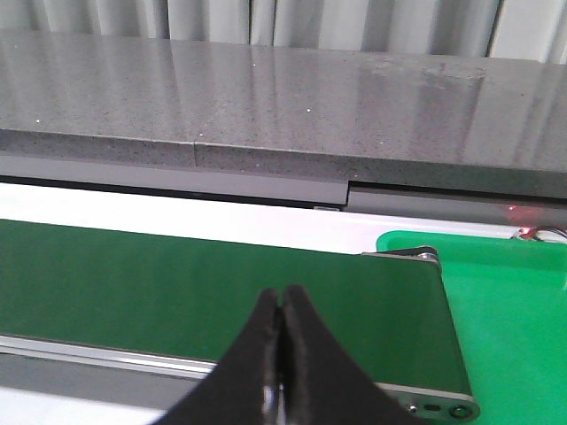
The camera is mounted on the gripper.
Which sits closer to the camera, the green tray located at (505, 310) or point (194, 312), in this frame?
Point (194, 312)
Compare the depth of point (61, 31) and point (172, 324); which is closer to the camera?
Point (172, 324)
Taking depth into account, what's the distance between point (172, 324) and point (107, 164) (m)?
0.359 m
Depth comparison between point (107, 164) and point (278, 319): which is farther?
Point (107, 164)
